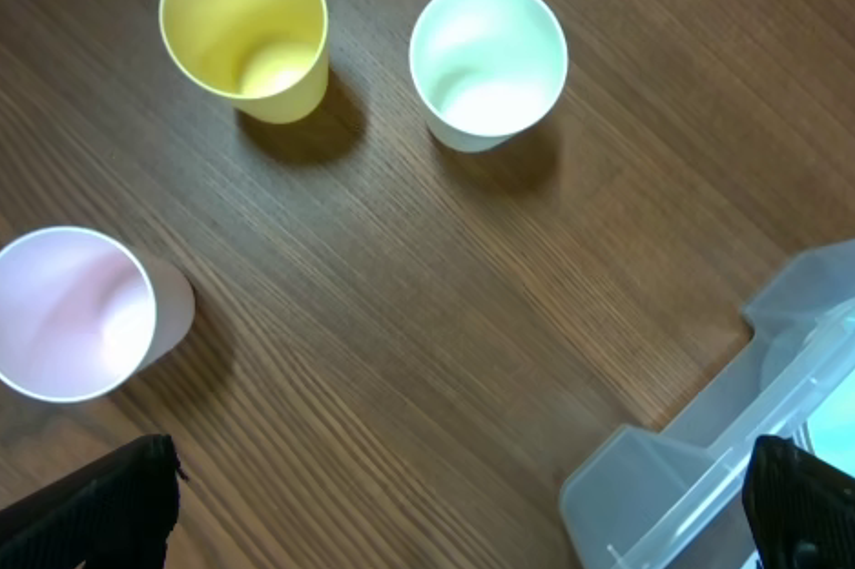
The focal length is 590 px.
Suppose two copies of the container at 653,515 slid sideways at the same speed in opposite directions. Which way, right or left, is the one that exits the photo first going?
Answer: Right.
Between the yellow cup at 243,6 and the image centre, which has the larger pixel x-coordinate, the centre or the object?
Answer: The centre.
